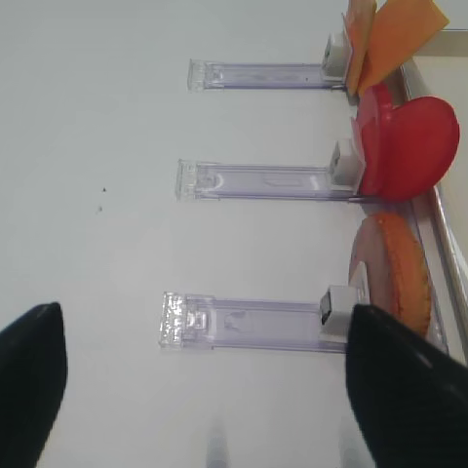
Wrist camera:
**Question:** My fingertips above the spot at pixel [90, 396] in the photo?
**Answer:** Yes.

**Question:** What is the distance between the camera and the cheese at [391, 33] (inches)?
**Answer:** The distance from the camera to the cheese at [391, 33] is 16.1in.

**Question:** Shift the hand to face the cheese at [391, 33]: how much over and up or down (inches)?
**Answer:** Getting the TCP in line with the cheese at [391, 33] takes 6.4in right and 2.4in up.

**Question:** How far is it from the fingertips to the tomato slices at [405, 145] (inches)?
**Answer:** The straight-line distance between the gripper tips and the tomato slices at [405, 145] is 11.4in.

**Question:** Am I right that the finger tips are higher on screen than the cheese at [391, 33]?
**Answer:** No.

